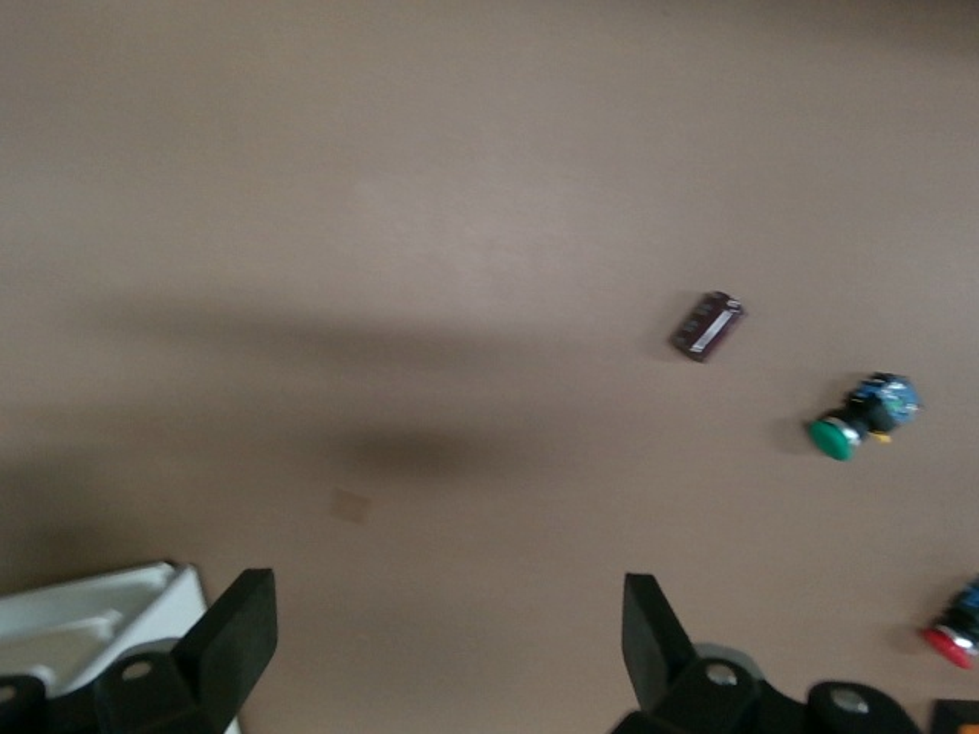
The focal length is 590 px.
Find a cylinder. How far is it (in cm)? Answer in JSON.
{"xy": [705, 326], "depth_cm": 45.0}
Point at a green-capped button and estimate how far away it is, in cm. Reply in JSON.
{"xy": [857, 421], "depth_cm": 47.0}
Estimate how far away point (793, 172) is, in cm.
46.0
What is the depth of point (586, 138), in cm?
44.6
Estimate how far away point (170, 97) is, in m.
0.42
